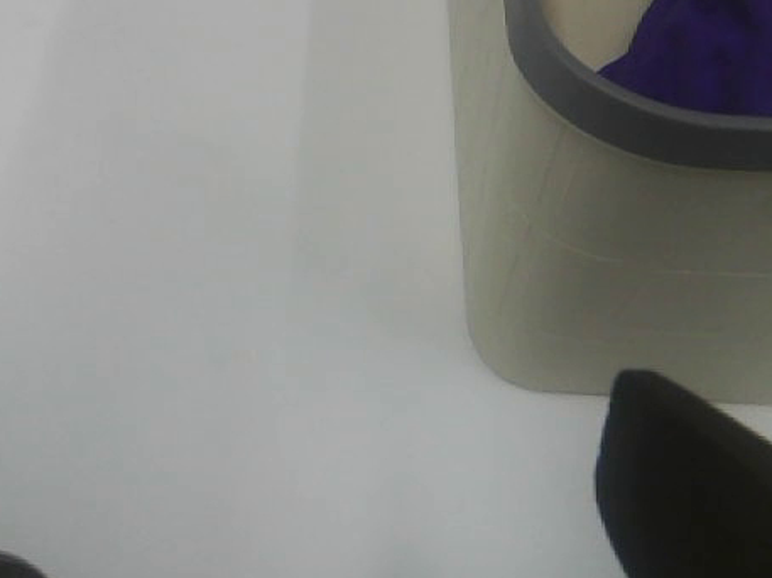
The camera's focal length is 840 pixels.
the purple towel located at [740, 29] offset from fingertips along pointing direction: 0.337 m
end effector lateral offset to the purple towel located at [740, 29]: right 0.241 m
